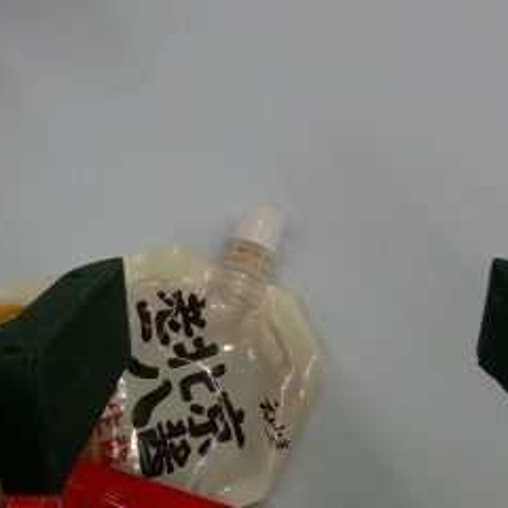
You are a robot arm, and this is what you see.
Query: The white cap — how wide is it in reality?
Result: 15 millimeters
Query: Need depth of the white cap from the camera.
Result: 171 millimeters
